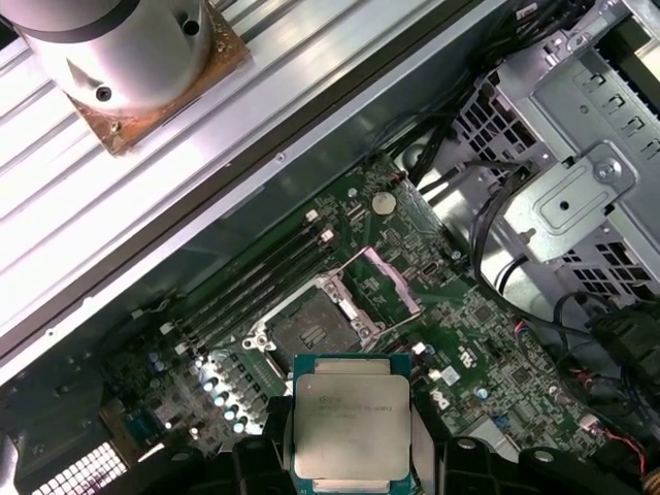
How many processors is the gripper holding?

One.

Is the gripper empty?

No, it's holding something.

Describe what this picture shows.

A gripper holds a computer processor above a green motherboard with an open socket, inside a metal computer case that sits beside a ribbed metal surface.

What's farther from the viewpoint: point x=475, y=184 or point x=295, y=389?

point x=475, y=184

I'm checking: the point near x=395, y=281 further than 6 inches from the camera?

yes

